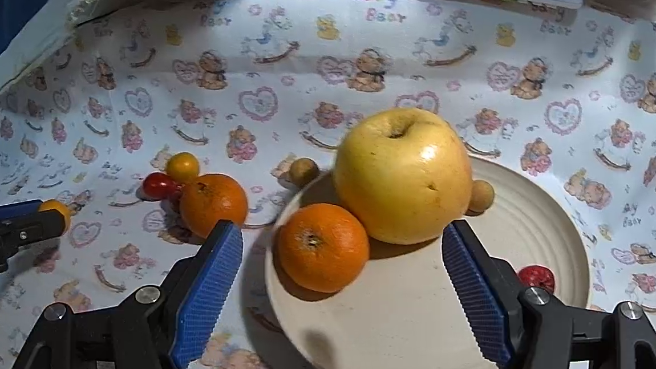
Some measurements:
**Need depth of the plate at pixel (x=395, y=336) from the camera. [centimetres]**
16.4 cm

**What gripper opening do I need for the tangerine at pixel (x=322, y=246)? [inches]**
1.9 in

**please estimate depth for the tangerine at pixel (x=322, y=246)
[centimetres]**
17.3 cm

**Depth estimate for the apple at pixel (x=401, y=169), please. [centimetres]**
18.2 cm

